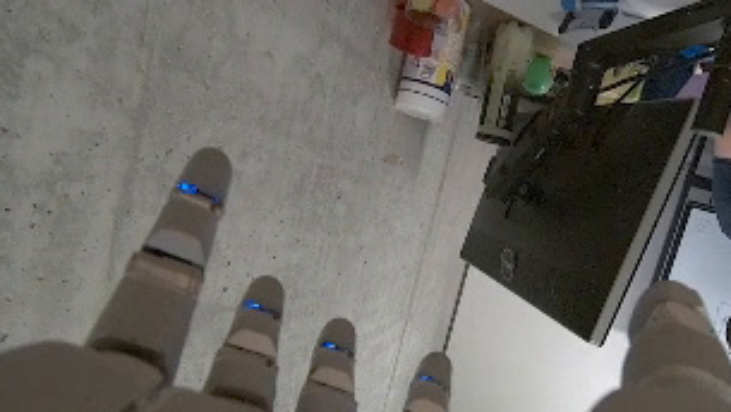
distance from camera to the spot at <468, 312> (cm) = 234
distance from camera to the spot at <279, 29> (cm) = 74
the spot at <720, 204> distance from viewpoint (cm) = 147
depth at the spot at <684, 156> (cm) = 76
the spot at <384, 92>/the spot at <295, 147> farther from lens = spot at <384, 92>
